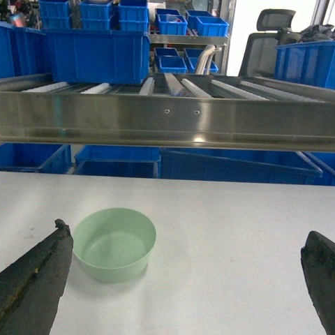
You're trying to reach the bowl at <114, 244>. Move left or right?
left
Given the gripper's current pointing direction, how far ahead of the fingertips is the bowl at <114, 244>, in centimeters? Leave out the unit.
25
